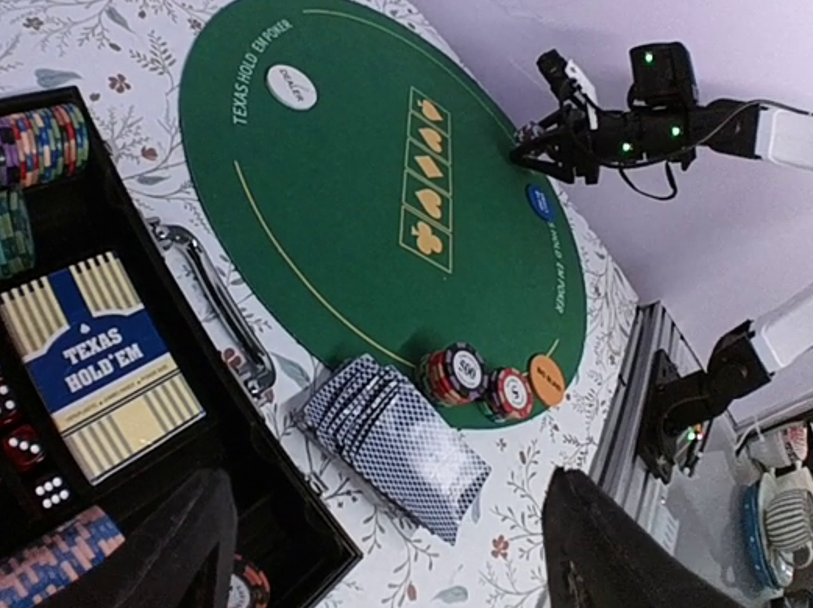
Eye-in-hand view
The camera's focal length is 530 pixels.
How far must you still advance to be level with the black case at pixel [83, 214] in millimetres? Roughly 166 mm
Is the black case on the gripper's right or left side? Left
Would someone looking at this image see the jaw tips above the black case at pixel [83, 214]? No
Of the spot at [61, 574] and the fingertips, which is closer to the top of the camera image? The fingertips
